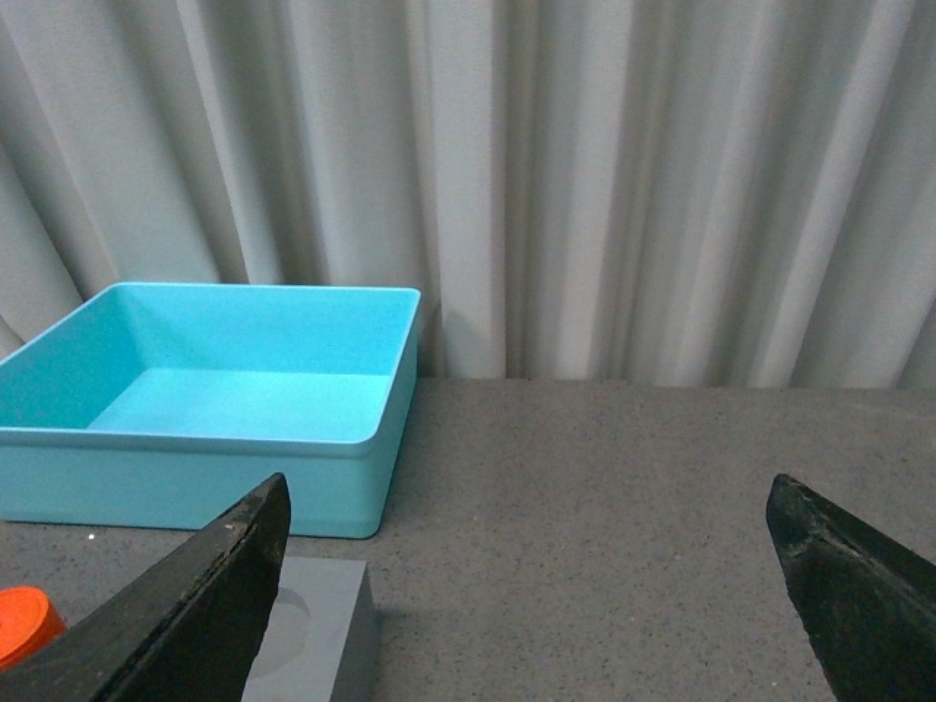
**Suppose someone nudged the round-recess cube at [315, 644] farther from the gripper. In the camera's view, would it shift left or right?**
left

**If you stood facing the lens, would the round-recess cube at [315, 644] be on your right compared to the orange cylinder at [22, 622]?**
no

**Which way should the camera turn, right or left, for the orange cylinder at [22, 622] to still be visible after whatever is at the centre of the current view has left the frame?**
left

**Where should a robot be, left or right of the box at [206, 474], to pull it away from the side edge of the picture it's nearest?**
right

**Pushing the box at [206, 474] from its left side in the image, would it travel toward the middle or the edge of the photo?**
the middle

